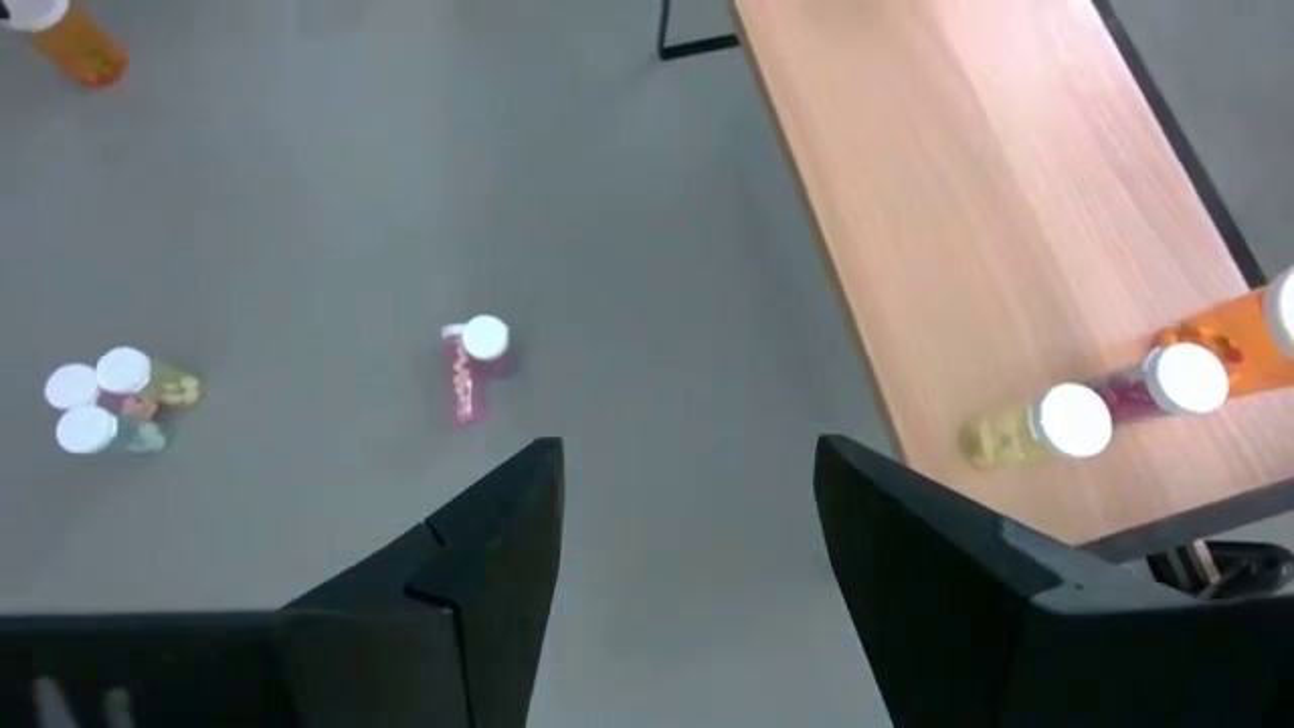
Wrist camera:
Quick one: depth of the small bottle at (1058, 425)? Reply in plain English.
From where the picture was taken, the small bottle at (1058, 425) is about 23.1 cm away.
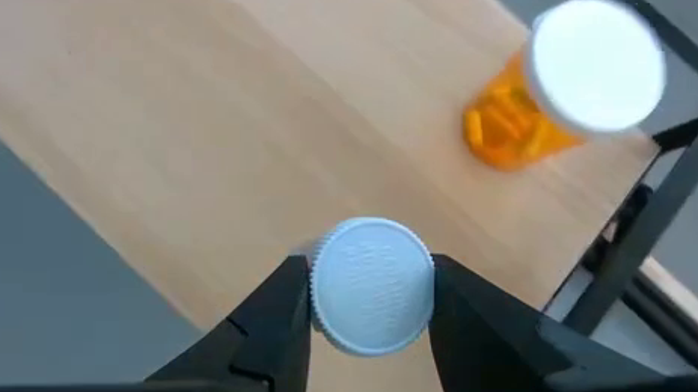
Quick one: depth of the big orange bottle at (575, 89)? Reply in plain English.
From where the picture was taken, the big orange bottle at (575, 89) is about 14.8 cm away.
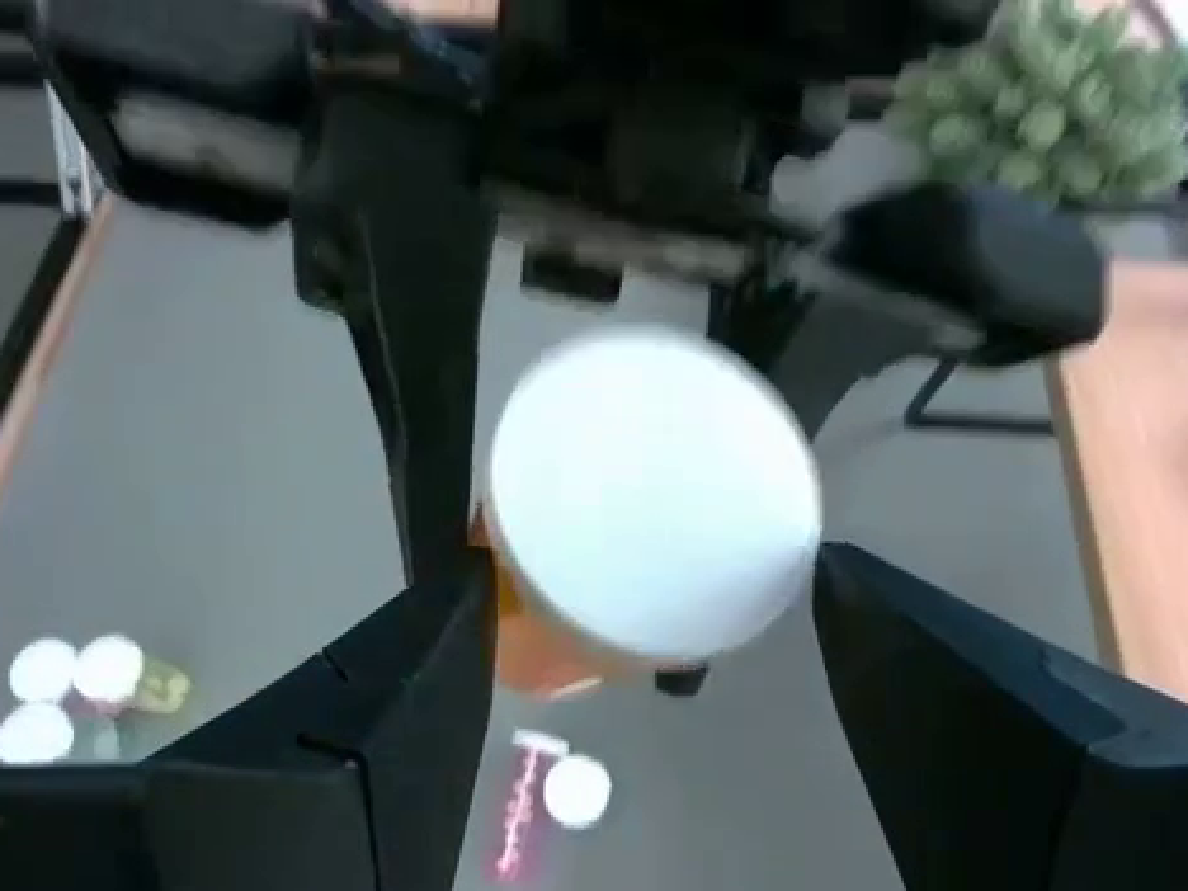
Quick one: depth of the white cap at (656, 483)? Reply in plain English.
From where the picture was taken, the white cap at (656, 483) is about 10.6 cm away.
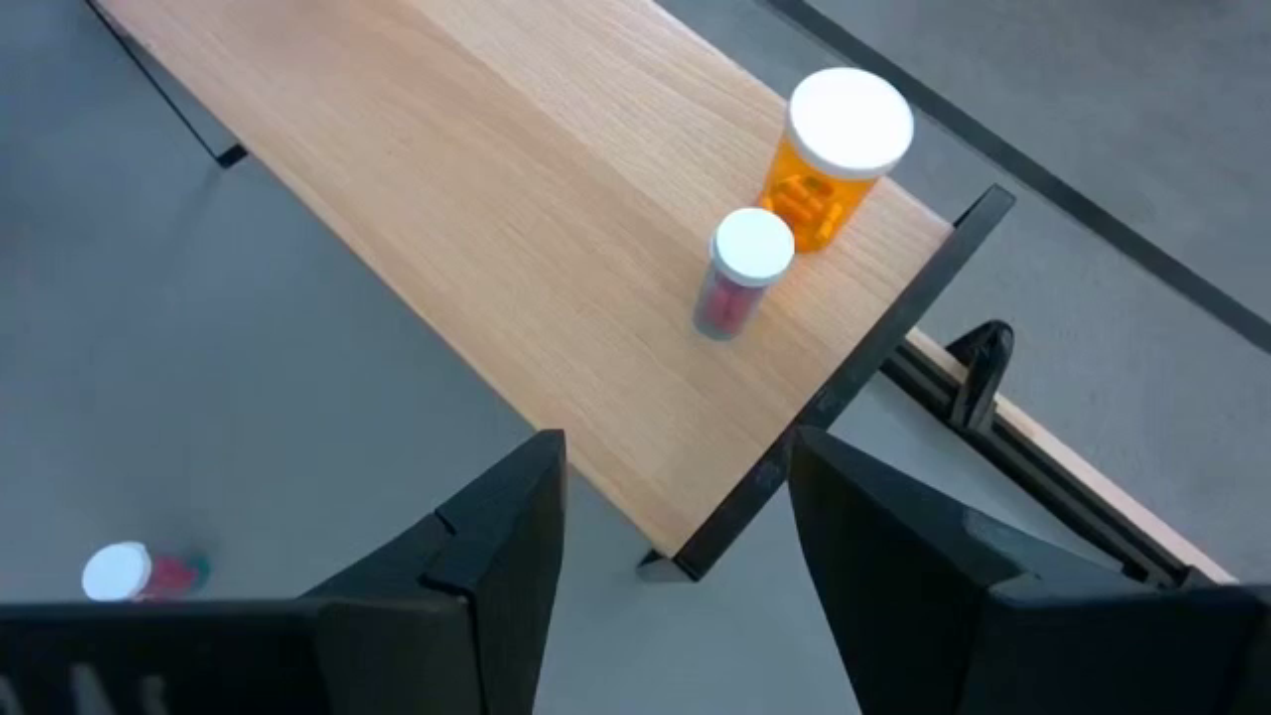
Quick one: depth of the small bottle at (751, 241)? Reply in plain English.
From where the picture was taken, the small bottle at (751, 241) is about 21.3 cm away.
